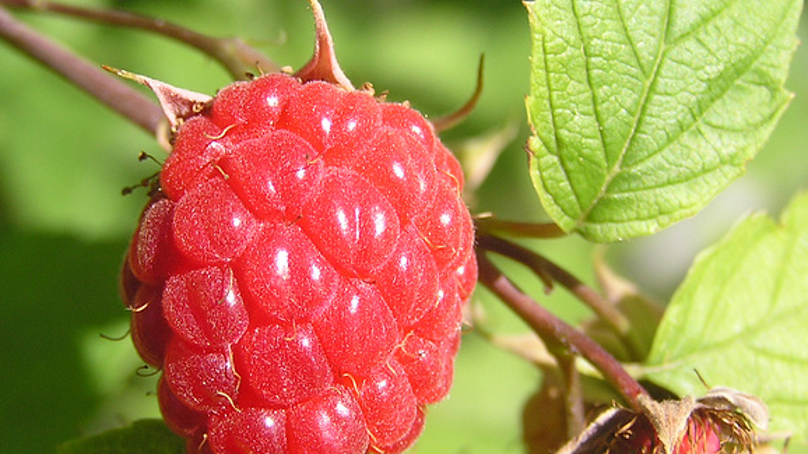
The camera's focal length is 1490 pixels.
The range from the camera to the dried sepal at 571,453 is 3.0in.
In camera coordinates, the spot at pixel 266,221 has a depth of 2.8in.
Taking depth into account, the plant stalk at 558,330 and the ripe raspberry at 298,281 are 0.7in apart.
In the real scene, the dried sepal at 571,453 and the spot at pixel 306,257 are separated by 0.7in, point to point.
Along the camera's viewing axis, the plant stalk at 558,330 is 3.2in out.
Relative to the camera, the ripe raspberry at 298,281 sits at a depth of 2.8in.
